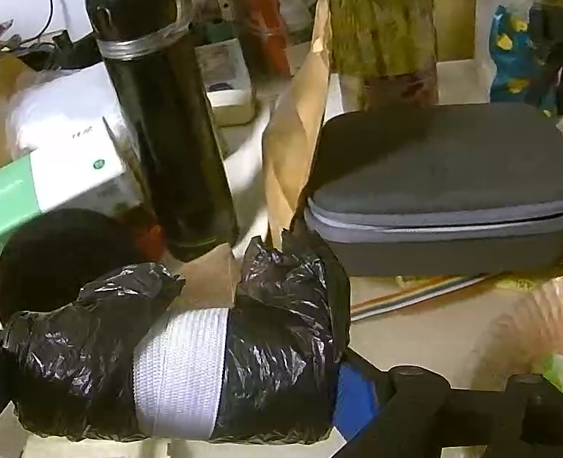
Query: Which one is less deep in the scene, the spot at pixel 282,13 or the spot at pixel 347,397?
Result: spot at pixel 347,397
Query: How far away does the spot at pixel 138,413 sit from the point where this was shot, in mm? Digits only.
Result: 110
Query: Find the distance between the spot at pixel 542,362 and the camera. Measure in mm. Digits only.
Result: 329
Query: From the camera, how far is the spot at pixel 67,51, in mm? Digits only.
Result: 790
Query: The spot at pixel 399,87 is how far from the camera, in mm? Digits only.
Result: 515
